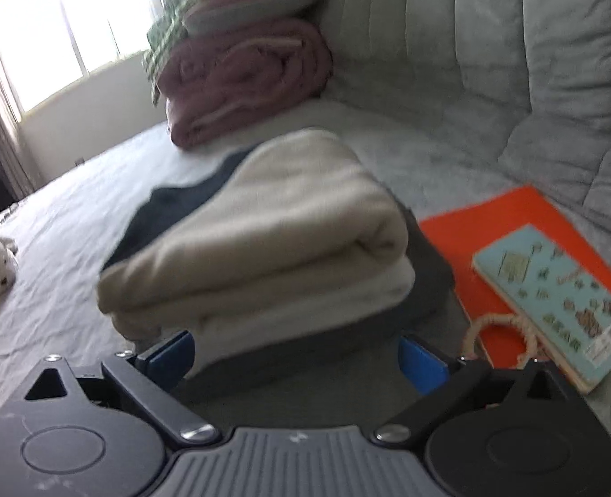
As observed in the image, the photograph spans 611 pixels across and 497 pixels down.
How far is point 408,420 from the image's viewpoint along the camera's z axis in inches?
2.38

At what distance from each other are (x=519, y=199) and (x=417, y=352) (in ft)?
1.01

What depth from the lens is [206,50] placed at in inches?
30.73

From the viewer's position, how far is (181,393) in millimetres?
233

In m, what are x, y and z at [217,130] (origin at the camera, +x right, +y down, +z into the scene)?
(-0.242, -0.326, 0.859)

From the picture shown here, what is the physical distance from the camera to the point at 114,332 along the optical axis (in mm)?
335

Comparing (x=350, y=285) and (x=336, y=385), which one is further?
(x=336, y=385)

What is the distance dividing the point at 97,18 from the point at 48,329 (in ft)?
8.65

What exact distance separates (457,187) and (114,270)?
0.38 m

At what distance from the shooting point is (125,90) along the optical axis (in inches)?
79.15

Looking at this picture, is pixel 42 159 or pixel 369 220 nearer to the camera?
pixel 369 220

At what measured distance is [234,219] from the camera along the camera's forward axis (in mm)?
191

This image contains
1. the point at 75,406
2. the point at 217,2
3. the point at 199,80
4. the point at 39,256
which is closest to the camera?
the point at 75,406

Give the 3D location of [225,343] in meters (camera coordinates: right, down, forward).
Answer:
(-0.048, 0.057, 0.193)

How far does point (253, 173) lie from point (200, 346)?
4.89 inches

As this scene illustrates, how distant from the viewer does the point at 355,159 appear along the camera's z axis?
234 mm

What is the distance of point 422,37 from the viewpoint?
1.570 feet
